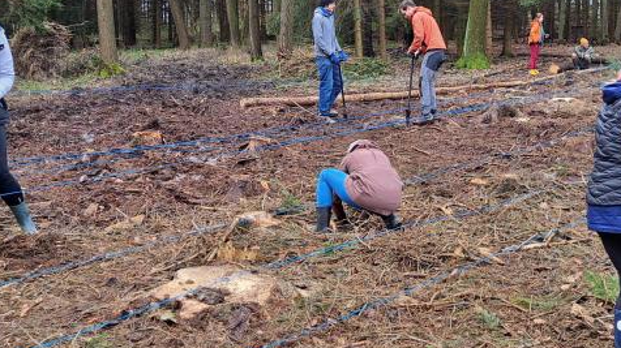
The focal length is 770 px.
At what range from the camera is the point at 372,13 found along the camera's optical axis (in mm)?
21669

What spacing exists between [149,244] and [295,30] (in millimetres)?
17938

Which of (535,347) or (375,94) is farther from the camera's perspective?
(375,94)

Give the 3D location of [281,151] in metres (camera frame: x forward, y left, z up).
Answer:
(9.16, 0.32, 0.26)

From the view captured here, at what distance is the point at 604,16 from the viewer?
32844mm

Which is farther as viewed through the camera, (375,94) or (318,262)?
(375,94)

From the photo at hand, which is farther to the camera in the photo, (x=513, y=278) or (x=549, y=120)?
(x=549, y=120)

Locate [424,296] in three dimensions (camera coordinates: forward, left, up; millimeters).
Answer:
(4501, -675, -720)

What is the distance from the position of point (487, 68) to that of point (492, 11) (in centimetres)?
610

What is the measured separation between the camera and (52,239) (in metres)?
6.09

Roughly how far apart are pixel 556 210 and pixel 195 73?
15693mm

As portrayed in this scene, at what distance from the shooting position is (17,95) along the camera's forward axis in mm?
15893

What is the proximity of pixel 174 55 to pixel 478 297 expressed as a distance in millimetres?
25850

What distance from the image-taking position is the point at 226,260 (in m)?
5.27

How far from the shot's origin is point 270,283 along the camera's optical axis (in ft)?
15.4

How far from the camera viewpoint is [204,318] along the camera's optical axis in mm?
4339

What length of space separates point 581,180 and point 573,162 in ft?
2.69

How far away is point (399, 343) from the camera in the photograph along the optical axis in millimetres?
3907

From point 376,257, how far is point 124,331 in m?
1.71

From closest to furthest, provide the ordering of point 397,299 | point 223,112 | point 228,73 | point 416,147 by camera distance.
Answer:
point 397,299
point 416,147
point 223,112
point 228,73

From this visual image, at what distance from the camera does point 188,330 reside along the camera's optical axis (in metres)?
4.23

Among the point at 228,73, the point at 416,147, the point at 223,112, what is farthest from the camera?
the point at 228,73

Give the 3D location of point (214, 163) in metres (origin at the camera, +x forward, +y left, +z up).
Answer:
(8.60, 1.01, 0.12)
